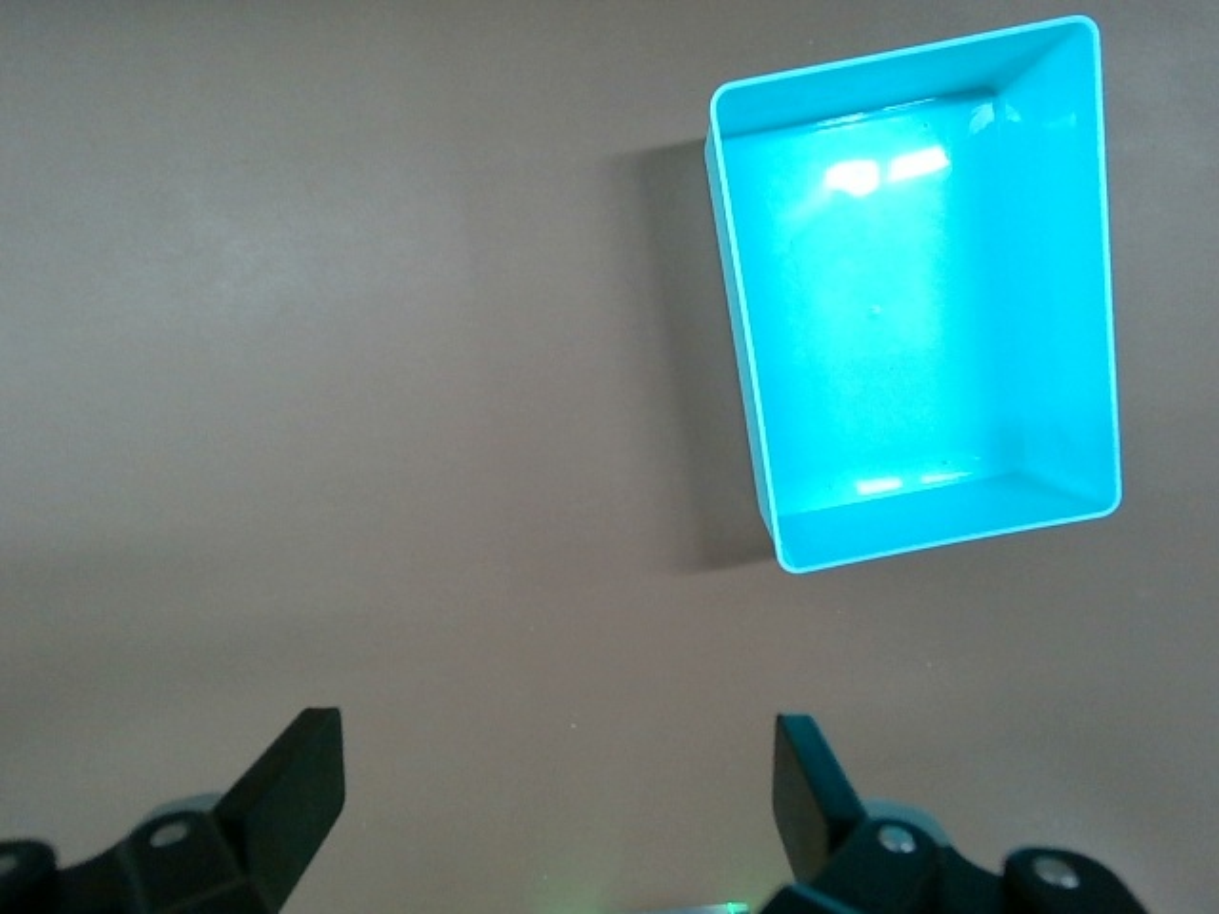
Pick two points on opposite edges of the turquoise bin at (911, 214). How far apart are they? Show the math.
True span ≈ 33.0 cm
Opposite edges: (895, 52), (969, 537)
Span in pixels = √((969 − 895)² + (537 − 52)²) = 491 px
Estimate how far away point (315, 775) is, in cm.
13.6
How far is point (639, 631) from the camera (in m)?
0.63
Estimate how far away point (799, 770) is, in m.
0.13
